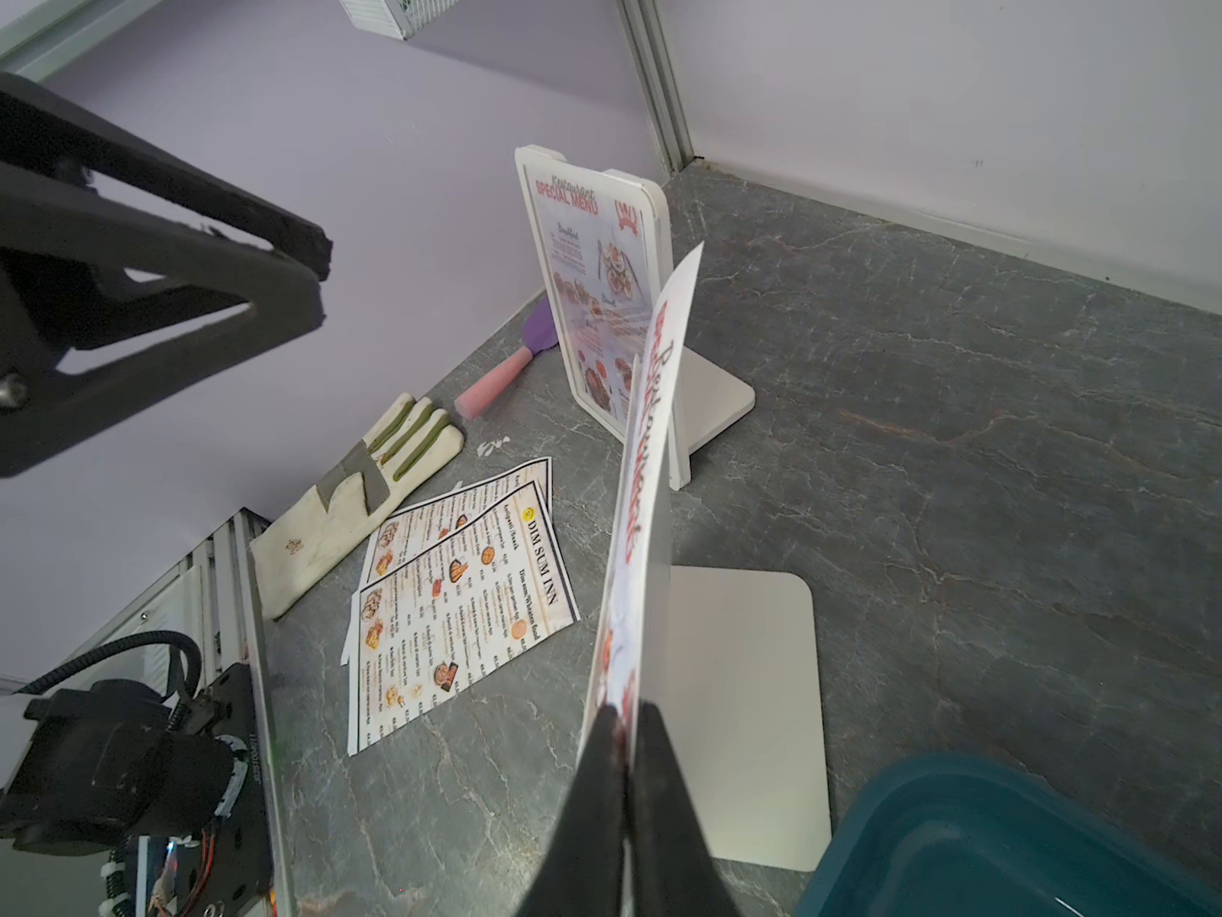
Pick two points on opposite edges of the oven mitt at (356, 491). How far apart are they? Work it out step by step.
Real size: about 26.1 cm
Edges: (257, 584), (444, 410)
Size in the image = sqrt((444 - 257)^2 + (584 - 410)^2) = 255 px
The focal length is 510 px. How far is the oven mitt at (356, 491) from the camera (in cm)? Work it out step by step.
Distance = focal length * real size / size in the image = 510 * 26.1 / 255 = 52.2 cm
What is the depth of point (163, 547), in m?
0.59
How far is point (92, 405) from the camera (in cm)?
10.6
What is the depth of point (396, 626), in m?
0.45
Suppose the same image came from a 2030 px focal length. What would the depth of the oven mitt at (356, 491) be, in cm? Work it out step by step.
Distance = focal length * real size / size in the image = 2030 * 26.1 / 255 = 207.8 cm
